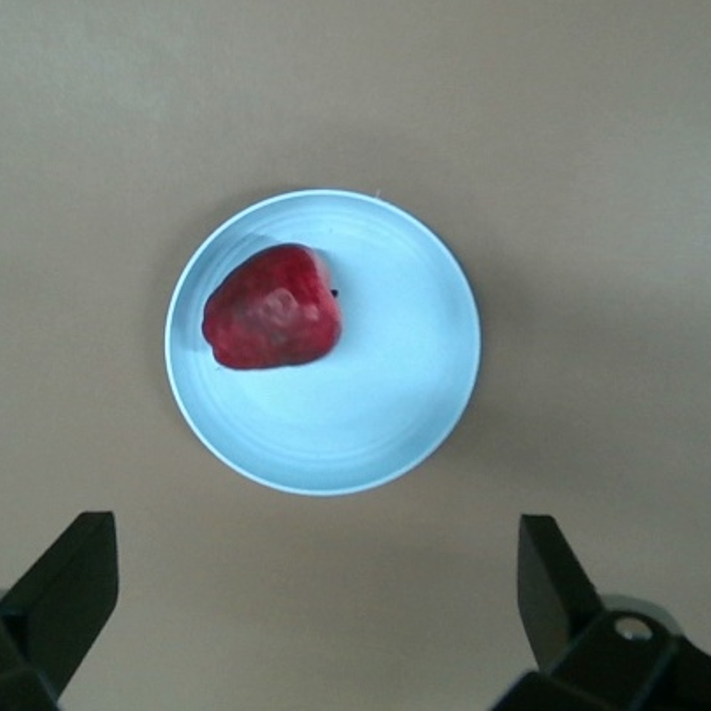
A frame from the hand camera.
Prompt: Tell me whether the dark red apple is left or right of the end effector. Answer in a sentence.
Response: To grasp the dark red apple, the jaws have to slide left.

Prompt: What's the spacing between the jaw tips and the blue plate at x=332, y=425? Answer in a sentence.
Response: From the fingertips, the distance to the blue plate comes to 29.0 centimetres.

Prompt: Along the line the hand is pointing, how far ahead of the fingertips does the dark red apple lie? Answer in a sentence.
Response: The axial distance from the jaws to the dark red apple is 21.5 centimetres.

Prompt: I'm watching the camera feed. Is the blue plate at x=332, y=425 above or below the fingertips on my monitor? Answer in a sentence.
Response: In the image, the blue plate at x=332, y=425 is above the fingertips.

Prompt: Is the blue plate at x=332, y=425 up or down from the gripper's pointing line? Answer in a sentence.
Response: In the end effector's frame, pointing straight at the blue plate at x=332, y=425 requires the gripper to move down.

